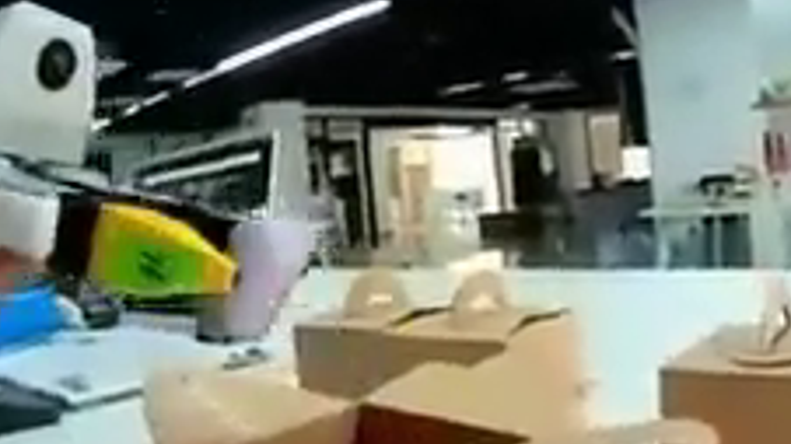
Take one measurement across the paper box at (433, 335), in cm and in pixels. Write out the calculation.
Physical size ~ 20.4 cm
Edges: (295, 335), (579, 335)
Apparent size = 579 - 295 = 284 px
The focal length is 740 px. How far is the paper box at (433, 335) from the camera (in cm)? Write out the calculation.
Distance from the camera = focal length * physical size / apparent size = 740 * 20.4 / 284 = 53.2 cm
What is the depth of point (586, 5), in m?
5.343
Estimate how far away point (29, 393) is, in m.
0.650
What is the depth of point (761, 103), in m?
3.782
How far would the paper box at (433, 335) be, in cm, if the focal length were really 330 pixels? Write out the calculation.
Distance from the camera = focal length * physical size / apparent size = 330 * 20.4 / 284 = 23.7 cm
